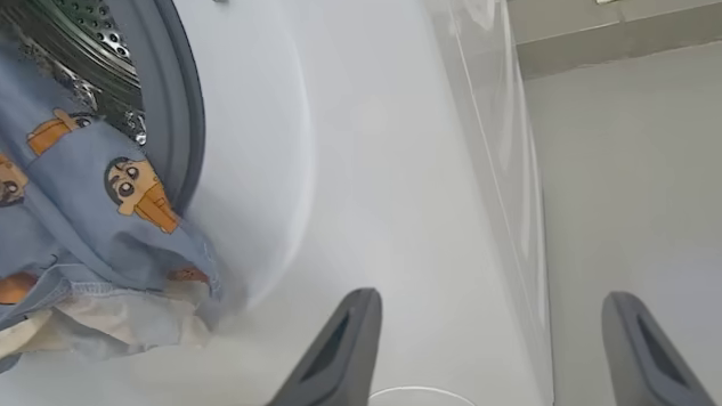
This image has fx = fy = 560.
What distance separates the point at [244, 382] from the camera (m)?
0.470m
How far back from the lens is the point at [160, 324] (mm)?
364mm
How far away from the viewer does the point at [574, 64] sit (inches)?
38.0in
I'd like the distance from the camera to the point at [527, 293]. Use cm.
40.4cm
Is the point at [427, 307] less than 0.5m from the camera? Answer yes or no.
yes
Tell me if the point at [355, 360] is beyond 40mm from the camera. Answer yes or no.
yes
